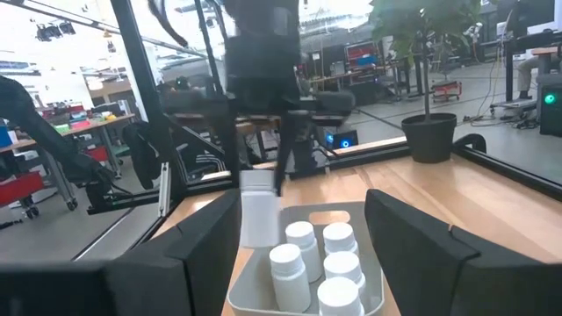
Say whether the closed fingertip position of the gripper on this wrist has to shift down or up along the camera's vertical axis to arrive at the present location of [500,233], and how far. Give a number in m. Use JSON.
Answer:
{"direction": "down", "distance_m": 0.086}

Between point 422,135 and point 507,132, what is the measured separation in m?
3.477

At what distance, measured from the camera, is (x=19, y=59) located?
12.338 ft

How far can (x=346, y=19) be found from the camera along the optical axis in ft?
14.539

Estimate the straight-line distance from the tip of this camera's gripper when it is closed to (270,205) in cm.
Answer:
17.4

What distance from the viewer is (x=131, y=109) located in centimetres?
448.7

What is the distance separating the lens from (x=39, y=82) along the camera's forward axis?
3934mm

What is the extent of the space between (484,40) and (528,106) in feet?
3.476

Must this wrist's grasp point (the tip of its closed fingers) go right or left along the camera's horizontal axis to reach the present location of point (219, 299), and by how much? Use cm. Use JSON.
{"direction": "left", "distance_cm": 2.8}

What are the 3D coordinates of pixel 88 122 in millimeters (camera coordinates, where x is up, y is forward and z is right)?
(484, 3819, -2605)

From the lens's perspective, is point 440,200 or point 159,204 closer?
point 440,200

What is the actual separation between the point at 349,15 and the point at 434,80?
1.794 metres

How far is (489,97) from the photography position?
13.425ft

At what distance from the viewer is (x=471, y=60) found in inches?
182.00

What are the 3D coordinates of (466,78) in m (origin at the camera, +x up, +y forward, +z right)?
(1.316, 4.664, 3.067)

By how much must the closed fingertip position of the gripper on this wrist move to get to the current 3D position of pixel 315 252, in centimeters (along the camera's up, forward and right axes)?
(-10.3, 25.8, 3.4)

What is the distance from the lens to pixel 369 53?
15.144ft

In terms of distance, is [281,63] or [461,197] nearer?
[281,63]

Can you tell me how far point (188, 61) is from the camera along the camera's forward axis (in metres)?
4.185

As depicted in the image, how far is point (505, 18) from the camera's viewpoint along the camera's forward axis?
3.495 metres

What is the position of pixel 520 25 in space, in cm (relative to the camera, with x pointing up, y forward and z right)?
(162.5, 344.3, 291.8)

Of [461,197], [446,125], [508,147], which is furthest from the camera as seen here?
[508,147]

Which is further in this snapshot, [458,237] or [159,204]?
[159,204]

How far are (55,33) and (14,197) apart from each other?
7.927 feet

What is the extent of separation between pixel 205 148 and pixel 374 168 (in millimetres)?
471

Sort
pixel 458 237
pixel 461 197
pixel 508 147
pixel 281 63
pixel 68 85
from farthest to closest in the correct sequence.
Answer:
pixel 68 85 → pixel 508 147 → pixel 461 197 → pixel 281 63 → pixel 458 237

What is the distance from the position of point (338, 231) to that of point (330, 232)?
1.1cm
